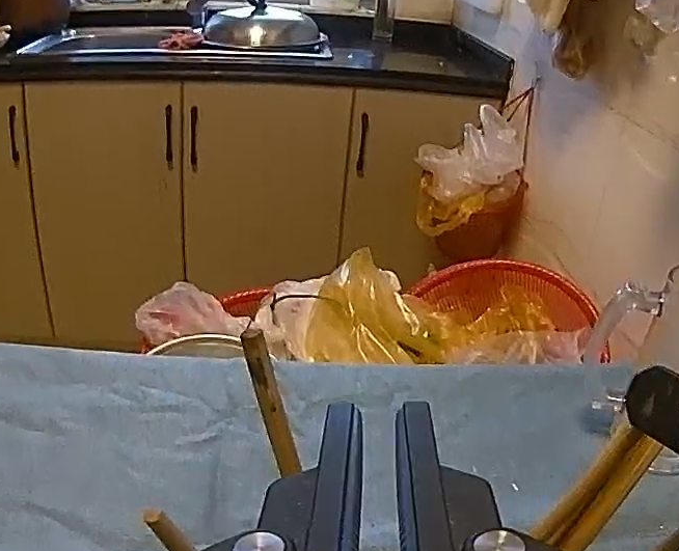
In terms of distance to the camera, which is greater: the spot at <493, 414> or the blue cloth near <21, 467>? That would be the spot at <493, 414>.
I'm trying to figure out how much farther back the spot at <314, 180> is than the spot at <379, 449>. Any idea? 37.8 in.
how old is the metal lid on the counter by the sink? i can't tell its age from a photo.
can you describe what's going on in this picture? a dark gripper points out over a cloth-covered surface in a kitchen, with some wooden sticks nearby and baskets and plastic bags in front of the cabinets.
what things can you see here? there's a blue cloth, wooden sticks, plastic bags, red baskets, a clear glass or plastic item with a handle, cabinets, a metal lid on the counter and the dark gripper jaws.
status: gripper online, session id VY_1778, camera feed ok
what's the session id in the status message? it's VY_1778
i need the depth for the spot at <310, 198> Close to 56.7 in.
